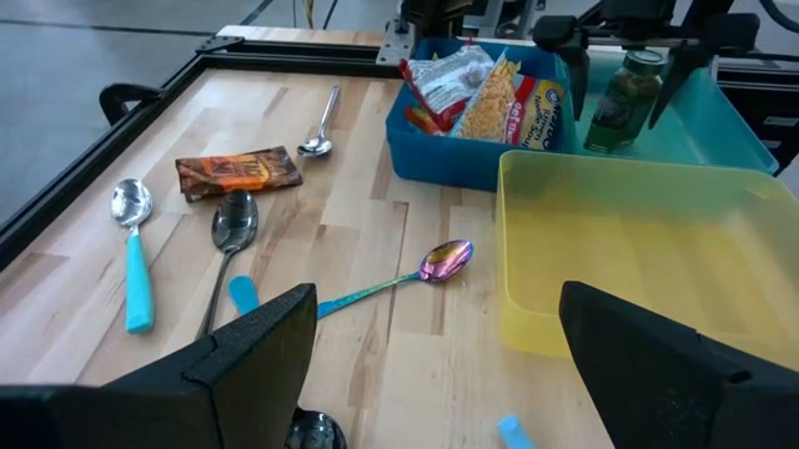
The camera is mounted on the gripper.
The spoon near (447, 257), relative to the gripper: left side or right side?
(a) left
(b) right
(b) right
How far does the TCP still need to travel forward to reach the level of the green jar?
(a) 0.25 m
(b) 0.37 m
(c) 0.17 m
(b) 0.37 m
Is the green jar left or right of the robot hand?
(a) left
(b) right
(b) right
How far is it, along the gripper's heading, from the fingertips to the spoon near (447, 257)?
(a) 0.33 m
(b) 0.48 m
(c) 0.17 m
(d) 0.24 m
(d) 0.24 m
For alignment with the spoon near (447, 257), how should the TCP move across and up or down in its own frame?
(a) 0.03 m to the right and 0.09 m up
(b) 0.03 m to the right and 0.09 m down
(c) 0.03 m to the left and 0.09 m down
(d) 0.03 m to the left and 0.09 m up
(b) 0.03 m to the right and 0.09 m down
